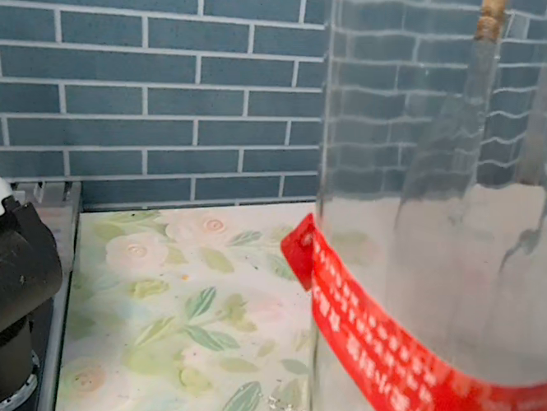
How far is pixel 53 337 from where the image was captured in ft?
1.749

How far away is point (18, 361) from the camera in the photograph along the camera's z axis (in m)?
0.451

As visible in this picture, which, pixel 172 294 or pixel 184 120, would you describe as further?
pixel 184 120

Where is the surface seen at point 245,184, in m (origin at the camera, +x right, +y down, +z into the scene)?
(-0.034, -0.031, 0.802)

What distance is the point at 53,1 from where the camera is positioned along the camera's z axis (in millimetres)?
627

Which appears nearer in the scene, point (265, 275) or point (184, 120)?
point (265, 275)

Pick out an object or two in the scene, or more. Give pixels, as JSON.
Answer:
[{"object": "red label", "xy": [432, 389]}]

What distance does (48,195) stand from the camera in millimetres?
706

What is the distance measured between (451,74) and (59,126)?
66.1cm

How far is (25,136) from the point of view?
697mm

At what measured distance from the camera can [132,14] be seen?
2.135 ft

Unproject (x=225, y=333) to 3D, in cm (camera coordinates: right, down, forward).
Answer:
(-4.1, 11.2, 56.0)

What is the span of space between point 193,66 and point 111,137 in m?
0.133

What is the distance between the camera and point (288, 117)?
76.4 centimetres

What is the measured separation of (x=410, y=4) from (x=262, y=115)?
25.64 inches

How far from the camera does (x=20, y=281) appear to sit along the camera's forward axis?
1.323ft

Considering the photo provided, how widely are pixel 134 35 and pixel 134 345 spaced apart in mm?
332
